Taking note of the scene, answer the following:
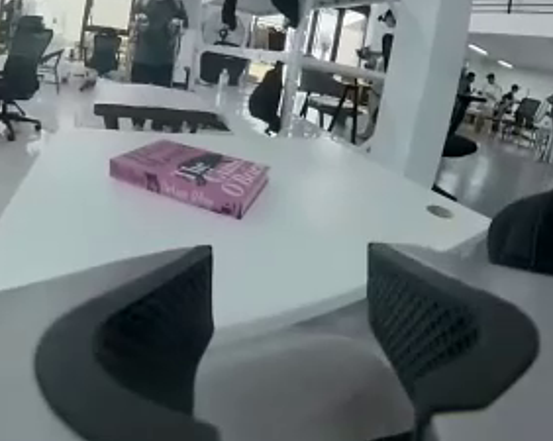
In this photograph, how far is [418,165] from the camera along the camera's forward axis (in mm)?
1148

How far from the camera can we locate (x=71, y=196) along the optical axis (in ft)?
1.334

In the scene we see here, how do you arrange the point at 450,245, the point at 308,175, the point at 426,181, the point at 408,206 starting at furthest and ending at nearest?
the point at 426,181
the point at 308,175
the point at 408,206
the point at 450,245

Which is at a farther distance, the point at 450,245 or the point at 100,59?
the point at 100,59

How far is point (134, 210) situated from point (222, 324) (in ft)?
0.726

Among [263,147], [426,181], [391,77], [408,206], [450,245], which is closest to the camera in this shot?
[450,245]

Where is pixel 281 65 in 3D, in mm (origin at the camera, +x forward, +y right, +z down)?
(985, 13, -564)

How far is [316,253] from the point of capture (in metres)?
0.411

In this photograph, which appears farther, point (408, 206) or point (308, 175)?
point (308, 175)

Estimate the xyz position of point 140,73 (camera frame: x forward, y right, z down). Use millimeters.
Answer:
(2417, -1327, -1290)

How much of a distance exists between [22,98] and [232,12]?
2.202m

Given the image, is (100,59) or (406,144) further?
(100,59)

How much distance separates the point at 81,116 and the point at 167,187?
11.589ft

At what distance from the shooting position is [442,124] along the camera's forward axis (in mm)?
1093

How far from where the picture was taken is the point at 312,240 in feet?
1.437

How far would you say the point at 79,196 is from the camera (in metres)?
0.412

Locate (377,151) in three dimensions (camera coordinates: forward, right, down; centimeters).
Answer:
(121.3, 43.6, -27.7)

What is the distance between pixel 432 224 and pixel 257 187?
328mm

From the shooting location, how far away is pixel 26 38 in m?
1.905

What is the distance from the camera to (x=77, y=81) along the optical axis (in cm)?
420.1

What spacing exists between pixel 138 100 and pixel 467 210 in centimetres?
158.7

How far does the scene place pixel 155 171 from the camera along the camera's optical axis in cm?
46.6

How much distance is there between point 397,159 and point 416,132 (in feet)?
0.458
